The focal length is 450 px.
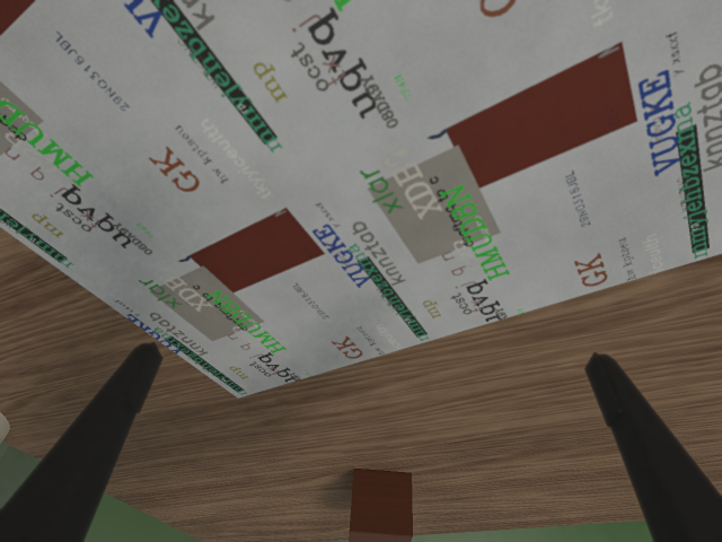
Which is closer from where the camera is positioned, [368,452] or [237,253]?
[237,253]

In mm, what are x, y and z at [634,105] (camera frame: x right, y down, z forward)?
(83, -50, 136)

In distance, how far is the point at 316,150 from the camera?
153 mm

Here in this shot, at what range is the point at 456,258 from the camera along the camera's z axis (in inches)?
7.18

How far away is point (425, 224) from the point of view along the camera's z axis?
0.563 ft

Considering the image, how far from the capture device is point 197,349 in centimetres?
23.8

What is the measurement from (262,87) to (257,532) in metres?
0.450

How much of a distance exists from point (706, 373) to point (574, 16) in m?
0.196

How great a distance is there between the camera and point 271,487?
365 mm

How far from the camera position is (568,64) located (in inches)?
5.08

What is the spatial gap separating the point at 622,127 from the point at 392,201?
3.03 inches

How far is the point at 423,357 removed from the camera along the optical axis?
0.231m

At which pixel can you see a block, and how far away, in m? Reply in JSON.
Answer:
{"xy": [381, 506], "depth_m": 0.311}

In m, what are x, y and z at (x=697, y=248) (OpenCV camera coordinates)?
(0.128, -0.008, 0.172)

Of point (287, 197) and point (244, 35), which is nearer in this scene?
point (244, 35)

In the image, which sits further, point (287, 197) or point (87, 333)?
point (87, 333)

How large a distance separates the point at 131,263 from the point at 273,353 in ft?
0.269

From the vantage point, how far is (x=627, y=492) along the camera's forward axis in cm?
33.0
